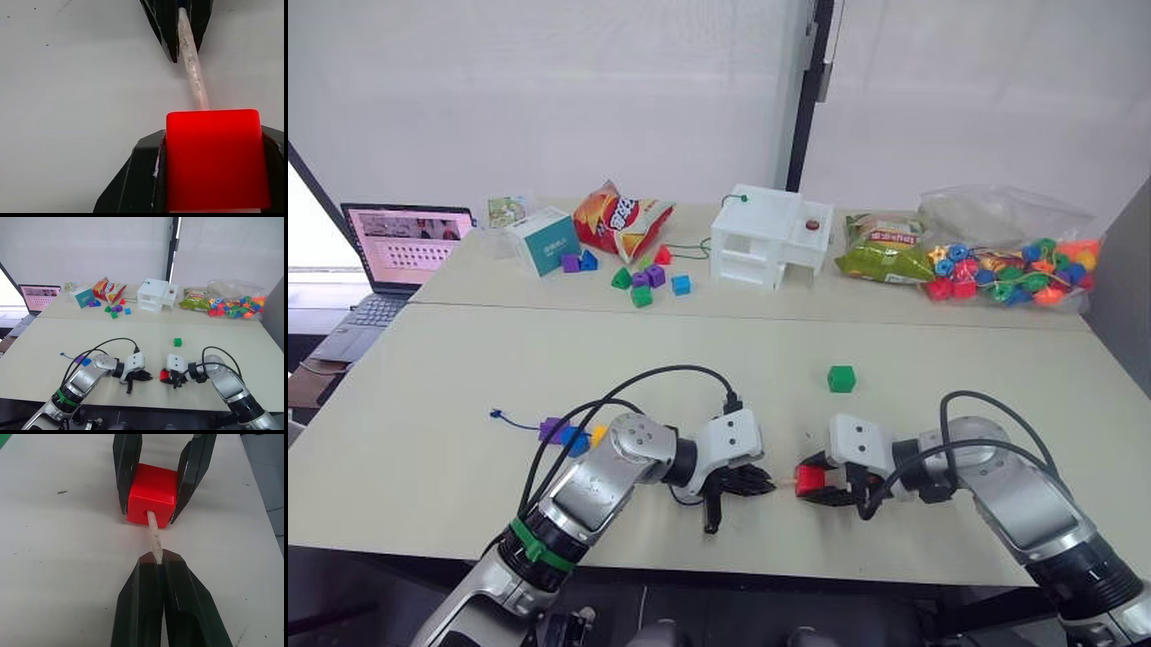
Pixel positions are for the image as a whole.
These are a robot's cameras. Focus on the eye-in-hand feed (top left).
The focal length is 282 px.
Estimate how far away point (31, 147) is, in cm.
10.1
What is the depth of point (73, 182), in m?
0.097
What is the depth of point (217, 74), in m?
0.110
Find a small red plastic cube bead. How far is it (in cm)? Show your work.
Position in the image: (216, 157)
Endpoints: (215, 111), (218, 211)
Size in pixels = √((218 − 215)² + (211 − 111)²) = 100 px
Actual size ≈ 2.8 cm
Depth = focal length × actual size / size in pixels = 282 × 2.8 / 100 = 7.9 cm
